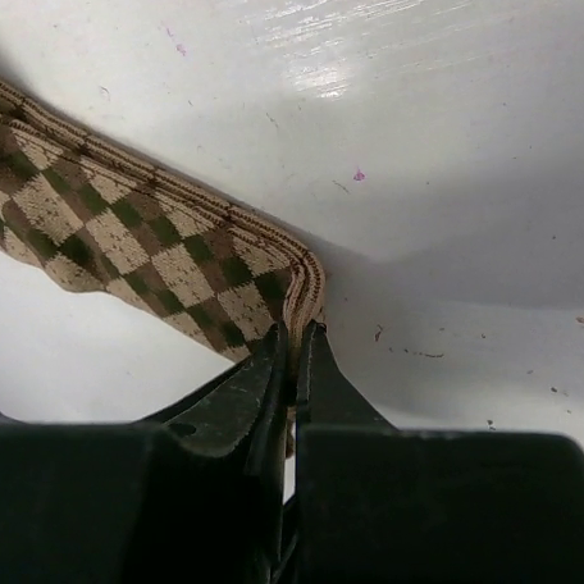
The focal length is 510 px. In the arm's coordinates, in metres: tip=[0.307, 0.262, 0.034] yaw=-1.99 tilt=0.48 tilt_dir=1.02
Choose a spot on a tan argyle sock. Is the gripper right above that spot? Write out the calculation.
Tan argyle sock: at (0, 174)
Spot straight below the gripper: (318, 306)
Error right in the image ≈ -0.122 m
Error up in the image ≈ 0.018 m
Image right, in the arm's axes = (cos(yaw), sin(yaw)) = (cos(-1.99), sin(-1.99)) = (-0.407, -0.913)
Image up, in the arm's axes = (-sin(yaw), cos(yaw)) = (0.913, -0.407)
Move = error right × image right + error up × image up = -0.122 × (-0.407, -0.913) + 0.018 × (0.913, -0.407) = (0.066, 0.104) m
Target = tip + move = (0.307, 0.262) + (0.066, 0.104) = (0.373, 0.366) m
Length of the move = √(0.066² + 0.104²) = 0.123 m
Lined up (within 0.02 m)? 0.123 ≥ 0.02, so no
